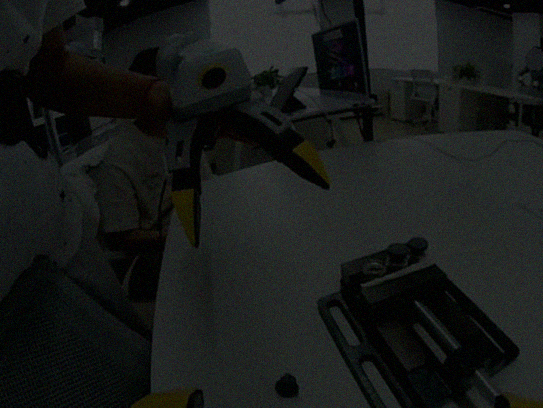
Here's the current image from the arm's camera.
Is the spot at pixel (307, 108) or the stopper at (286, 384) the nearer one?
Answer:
stopper at (286, 384)
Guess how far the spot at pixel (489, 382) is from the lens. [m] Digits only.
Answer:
0.125
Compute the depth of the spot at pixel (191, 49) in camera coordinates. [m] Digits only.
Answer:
0.244
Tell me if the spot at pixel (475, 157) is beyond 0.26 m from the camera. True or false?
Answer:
True
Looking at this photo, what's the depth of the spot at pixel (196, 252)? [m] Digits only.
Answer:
0.424
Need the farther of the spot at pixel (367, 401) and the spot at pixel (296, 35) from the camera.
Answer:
spot at pixel (296, 35)
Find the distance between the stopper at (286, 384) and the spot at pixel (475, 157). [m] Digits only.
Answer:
0.666
